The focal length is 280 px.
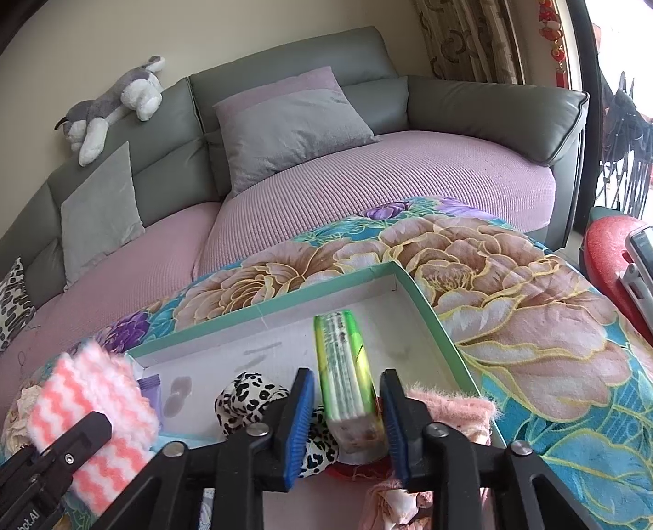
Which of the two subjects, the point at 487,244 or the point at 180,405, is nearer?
the point at 180,405

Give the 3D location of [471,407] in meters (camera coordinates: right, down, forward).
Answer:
(0.063, 0.060, 0.100)

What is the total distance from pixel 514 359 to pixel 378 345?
0.099m

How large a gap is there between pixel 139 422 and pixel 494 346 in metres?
0.233

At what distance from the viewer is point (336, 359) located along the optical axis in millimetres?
123

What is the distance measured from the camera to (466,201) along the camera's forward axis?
0.447m

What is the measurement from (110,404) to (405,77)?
1251mm

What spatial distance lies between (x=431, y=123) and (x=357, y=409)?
37.22 inches

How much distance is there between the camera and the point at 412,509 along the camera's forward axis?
0.275 ft

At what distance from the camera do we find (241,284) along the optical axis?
0.328 meters

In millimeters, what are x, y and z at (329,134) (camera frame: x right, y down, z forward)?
(3, -350, 699)

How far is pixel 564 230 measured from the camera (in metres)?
0.612

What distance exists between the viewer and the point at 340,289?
235 mm

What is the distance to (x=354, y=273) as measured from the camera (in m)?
0.232

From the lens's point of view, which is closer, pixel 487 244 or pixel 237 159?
pixel 487 244

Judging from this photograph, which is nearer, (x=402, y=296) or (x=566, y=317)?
(x=566, y=317)

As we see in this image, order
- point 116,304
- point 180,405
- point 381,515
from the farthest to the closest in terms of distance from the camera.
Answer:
point 116,304
point 180,405
point 381,515

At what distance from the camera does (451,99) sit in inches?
28.88

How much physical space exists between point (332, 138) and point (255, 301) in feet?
1.847

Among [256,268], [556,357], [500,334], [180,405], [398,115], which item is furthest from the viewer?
[398,115]

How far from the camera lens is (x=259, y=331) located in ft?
0.799

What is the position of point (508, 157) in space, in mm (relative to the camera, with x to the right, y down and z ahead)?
(395, -256, 507)

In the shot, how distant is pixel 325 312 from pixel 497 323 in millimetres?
140
